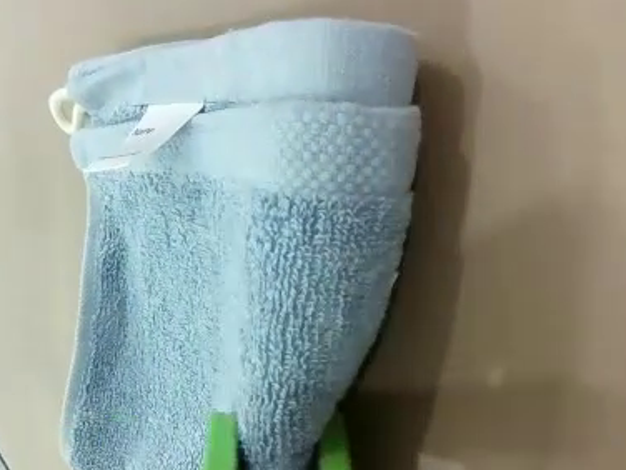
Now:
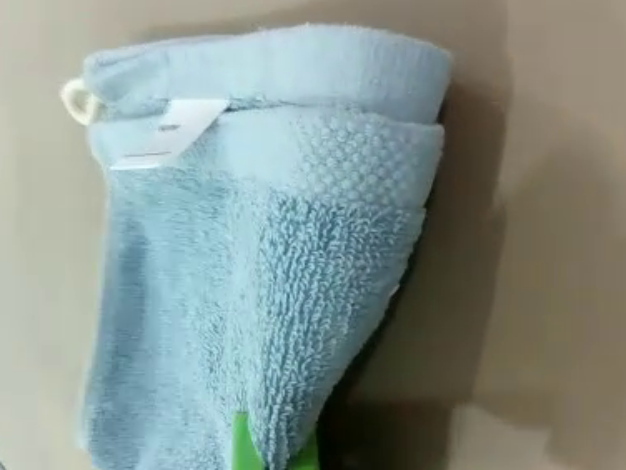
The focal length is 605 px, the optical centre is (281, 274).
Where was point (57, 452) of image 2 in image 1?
[49, 442]
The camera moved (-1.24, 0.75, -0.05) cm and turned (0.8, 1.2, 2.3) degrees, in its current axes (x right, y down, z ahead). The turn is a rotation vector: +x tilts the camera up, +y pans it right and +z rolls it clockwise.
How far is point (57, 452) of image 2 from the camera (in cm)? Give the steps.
Same point in image 1: (49, 442)
Lens distortion: too large to triangulate
Estimated depth ≈ 46.1 cm
